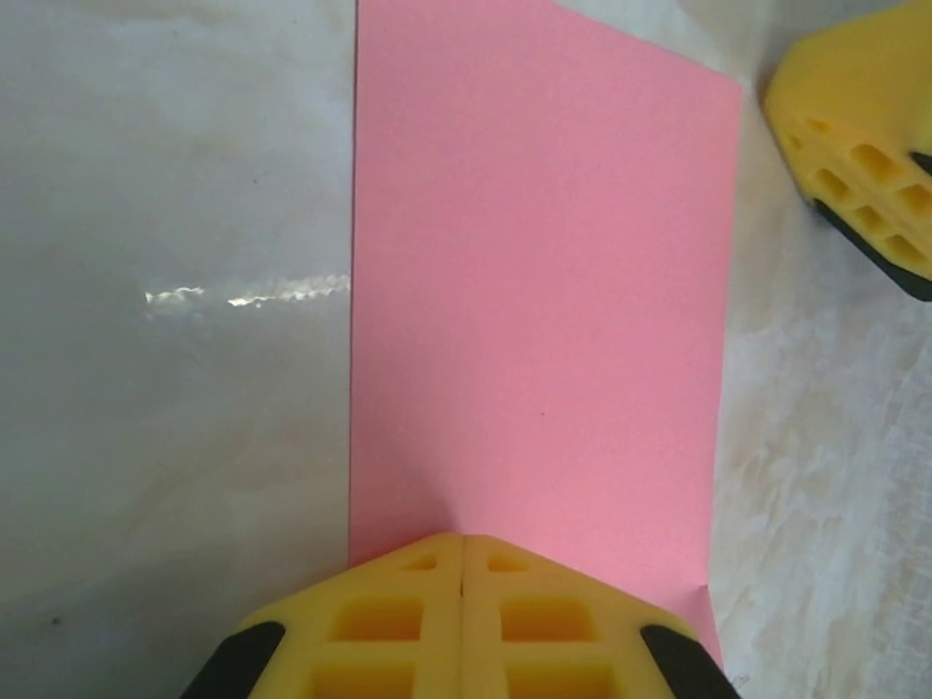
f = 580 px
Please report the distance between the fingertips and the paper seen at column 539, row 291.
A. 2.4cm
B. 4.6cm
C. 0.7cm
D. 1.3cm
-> B
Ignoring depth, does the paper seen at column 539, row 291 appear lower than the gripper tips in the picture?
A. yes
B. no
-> B
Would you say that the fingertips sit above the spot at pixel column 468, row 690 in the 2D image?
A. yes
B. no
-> A
